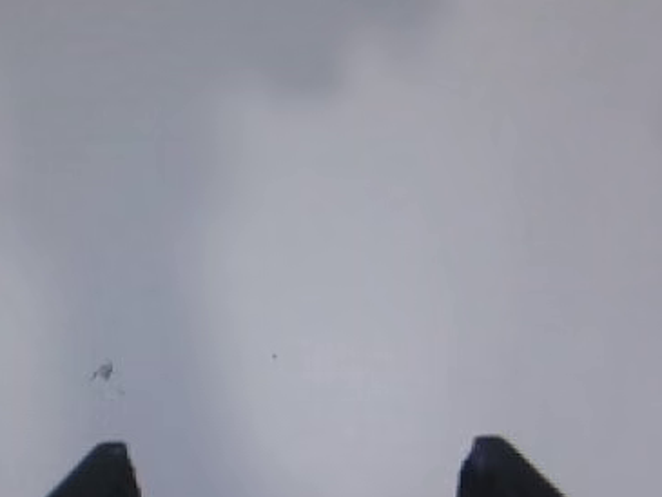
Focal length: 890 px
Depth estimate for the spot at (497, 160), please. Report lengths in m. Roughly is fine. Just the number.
0.29
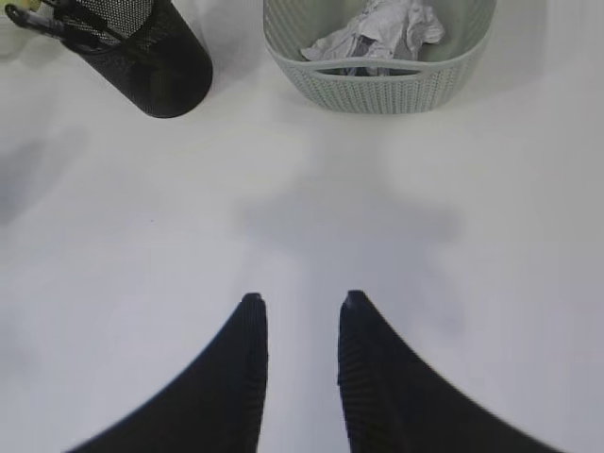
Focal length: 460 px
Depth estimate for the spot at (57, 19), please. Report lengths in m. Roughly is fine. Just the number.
0.34
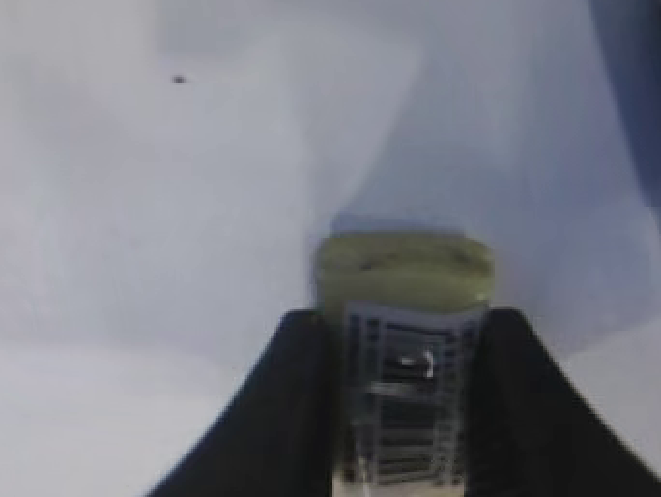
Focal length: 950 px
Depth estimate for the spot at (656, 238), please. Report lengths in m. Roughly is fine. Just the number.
0.12
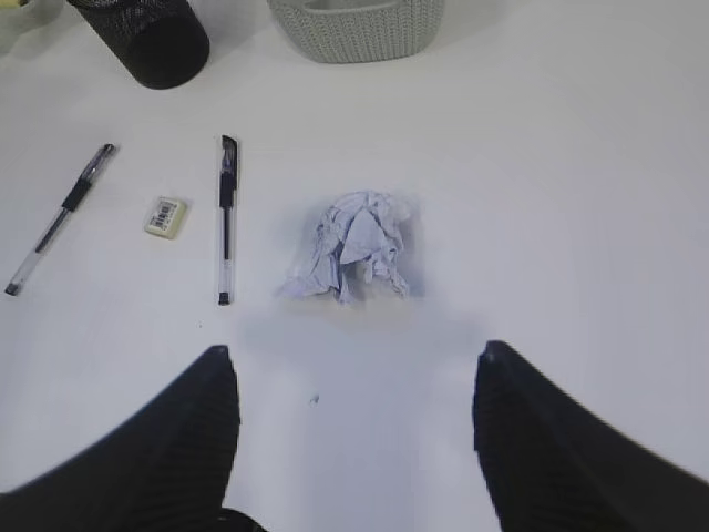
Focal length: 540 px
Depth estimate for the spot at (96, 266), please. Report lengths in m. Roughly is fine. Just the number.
0.45
